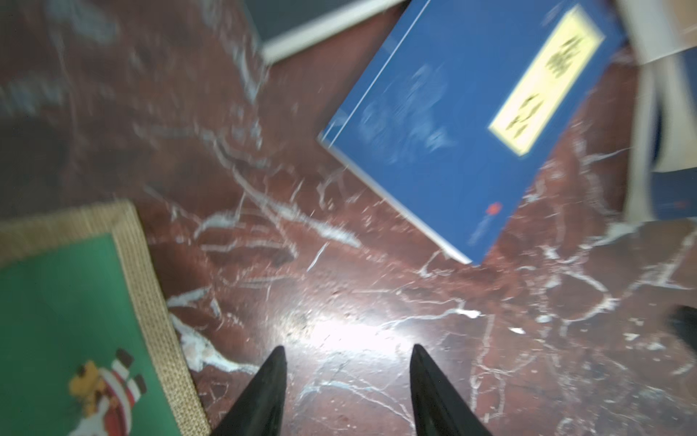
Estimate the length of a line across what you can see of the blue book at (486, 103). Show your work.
True size ~ 13.3 cm
Edge pixels: (389, 35), (551, 148)
Size in the image = sqrt((551 - 389)**2 + (148 - 35)**2) = 198 px
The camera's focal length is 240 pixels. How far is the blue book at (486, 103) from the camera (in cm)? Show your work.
Distance from the camera = focal length * true size / size in the image = 240 * 13.3 / 198 = 16.1 cm
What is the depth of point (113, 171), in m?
0.133
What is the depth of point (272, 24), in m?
0.125
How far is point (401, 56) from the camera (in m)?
0.150
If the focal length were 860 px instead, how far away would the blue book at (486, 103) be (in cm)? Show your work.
Distance from the camera = focal length * true size / size in the image = 860 * 13.3 / 198 = 57.8 cm
